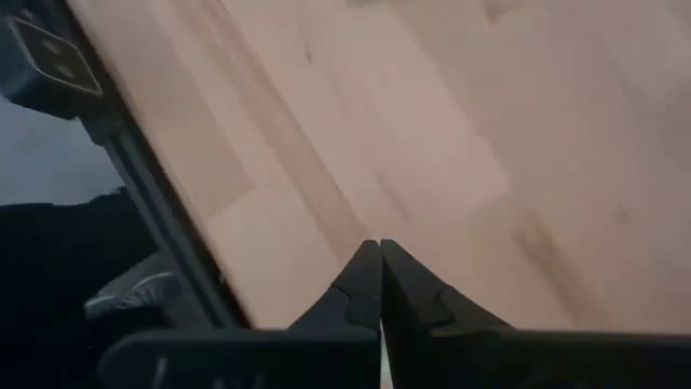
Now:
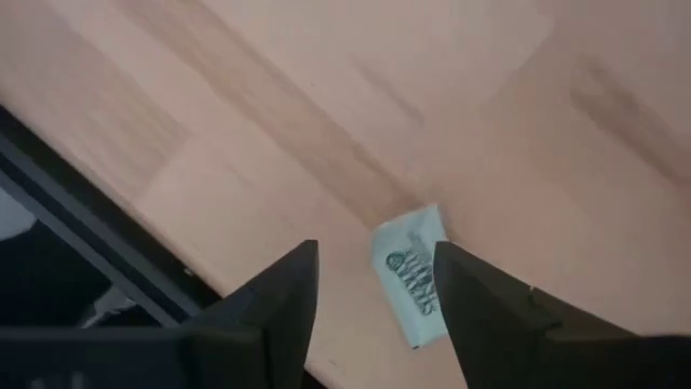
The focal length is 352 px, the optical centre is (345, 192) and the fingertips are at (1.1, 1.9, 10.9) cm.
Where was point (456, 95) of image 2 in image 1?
[436, 209]
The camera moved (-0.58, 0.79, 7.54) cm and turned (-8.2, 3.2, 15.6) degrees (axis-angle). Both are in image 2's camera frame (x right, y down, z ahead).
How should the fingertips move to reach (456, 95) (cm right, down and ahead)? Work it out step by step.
In image 1: (436, 209)
Lens distortion: small
Without the rotation = (436, 209) rotated by (8.2, -3.2, -15.6) degrees = (411, 137)
Disparity in x = 411 - 456 = -45 px
Pixels from centre = 411 - 345 = 66 px
Depth = (focal length * move right - pixels from centre * move ahead) / disparity = (352 * (-0.58) - 66 * 7.54) / (-45) = (-204.16 - 497.64) / (-45) = -701.8 / (-45) = 15.6 cm
Right of the camera = (x - centre x) * depth / focal length = (456 - 345) * 15.6 / 352 = 4.9 cm
Down from the camera = (y - centre y) * depth / focal length = (95 - 192) * 15.6 / 352 = -4.3 cm
From the fingertips = (right, down, depth) - fingertips = (4.9, -4.3, 15.6) - (1.1, 1.9, 10.9) = (3.8, -6.2, 4.7) cm
If I closed now, would that point be between the fingertips? no
